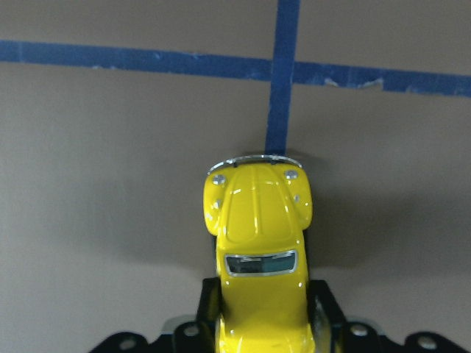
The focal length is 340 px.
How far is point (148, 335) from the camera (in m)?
0.179
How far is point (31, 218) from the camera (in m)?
0.169
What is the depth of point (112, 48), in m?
0.155
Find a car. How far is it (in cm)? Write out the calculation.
Position in the image: (257, 200)
Edge pixels: (216, 254), (305, 253)
Size in pixels = sqrt((305 - 216)^2 + (254 - 253)^2) = 89 px
Actual size: about 3.8 cm
Distance = focal length * actual size / size in pixels = 340 * 3.8 / 89 = 14.5 cm
